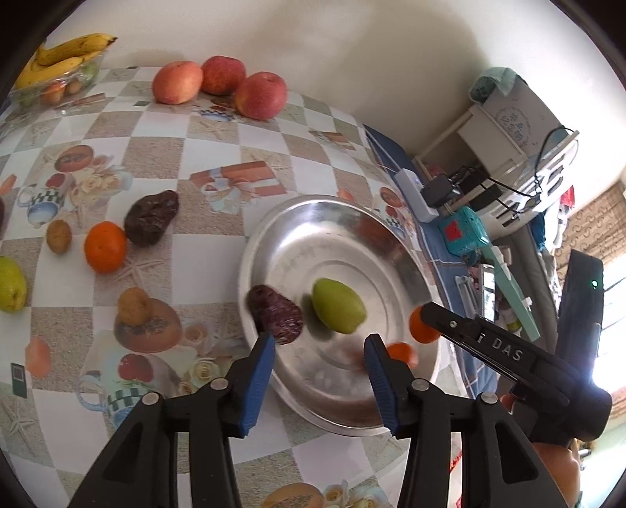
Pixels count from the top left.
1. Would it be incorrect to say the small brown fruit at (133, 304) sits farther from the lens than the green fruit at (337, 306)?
Yes.
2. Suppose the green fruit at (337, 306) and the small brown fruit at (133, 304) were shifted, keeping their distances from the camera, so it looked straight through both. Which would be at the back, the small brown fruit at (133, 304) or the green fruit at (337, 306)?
The green fruit.
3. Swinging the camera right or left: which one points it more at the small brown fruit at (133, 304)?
Left.
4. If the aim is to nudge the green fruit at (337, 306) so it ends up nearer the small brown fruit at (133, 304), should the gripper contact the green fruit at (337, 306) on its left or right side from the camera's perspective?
Right.
